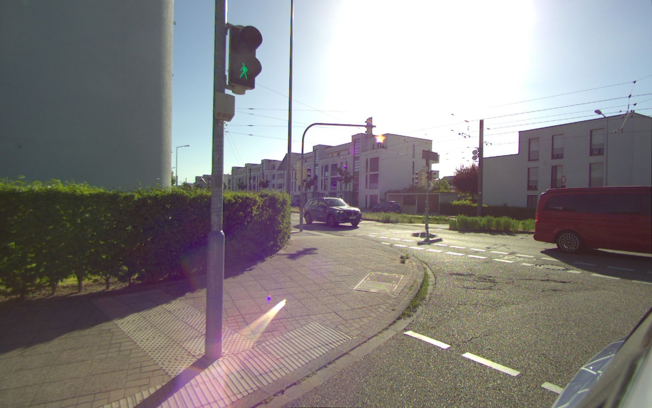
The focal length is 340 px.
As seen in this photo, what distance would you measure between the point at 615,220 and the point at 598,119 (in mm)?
27731

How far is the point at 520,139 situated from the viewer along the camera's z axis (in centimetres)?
3573

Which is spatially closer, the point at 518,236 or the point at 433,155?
the point at 518,236

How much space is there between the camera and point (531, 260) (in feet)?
27.9

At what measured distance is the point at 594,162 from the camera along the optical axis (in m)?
30.4

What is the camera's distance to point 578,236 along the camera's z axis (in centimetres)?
985

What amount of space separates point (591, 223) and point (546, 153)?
28.8 meters

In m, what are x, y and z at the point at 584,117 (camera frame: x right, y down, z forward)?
(24.10, -7.25, 30.87)

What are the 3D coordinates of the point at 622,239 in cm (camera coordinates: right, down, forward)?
(804, 100, 900)

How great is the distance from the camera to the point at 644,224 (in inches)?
341

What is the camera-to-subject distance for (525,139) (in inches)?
1402

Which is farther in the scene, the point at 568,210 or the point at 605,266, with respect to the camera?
the point at 568,210

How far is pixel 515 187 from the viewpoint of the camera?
3648 centimetres

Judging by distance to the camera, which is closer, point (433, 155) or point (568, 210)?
point (568, 210)

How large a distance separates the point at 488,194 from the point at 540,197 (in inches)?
1227

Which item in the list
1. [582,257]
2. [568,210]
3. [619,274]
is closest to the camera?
[619,274]

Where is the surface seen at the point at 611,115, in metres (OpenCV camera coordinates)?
(25.14, -7.03, 29.21)

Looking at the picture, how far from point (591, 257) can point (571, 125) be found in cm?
2989

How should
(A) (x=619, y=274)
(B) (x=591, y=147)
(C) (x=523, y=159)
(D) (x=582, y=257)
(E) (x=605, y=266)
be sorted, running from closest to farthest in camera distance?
1. (A) (x=619, y=274)
2. (E) (x=605, y=266)
3. (D) (x=582, y=257)
4. (B) (x=591, y=147)
5. (C) (x=523, y=159)

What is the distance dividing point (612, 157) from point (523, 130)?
845cm

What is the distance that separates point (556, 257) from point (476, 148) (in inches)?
1179

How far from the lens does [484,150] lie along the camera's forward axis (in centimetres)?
3529

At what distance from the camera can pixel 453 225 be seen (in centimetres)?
1764
